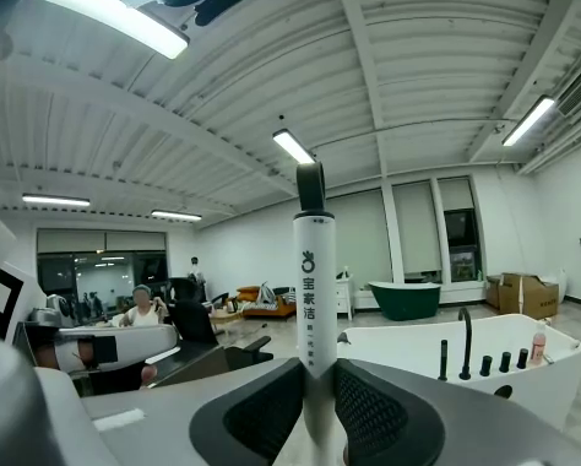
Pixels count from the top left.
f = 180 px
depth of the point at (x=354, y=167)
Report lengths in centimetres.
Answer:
About 321.2 cm.
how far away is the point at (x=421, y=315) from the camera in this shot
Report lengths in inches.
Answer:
About 87.4 in.
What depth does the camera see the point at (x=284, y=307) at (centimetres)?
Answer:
About 336.7 cm.
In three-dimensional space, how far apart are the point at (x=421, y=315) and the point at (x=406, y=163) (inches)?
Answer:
About 105.0 in.
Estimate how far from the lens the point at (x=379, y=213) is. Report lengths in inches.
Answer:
About 130.5 in.
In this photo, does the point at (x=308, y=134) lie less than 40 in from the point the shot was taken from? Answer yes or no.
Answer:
No.
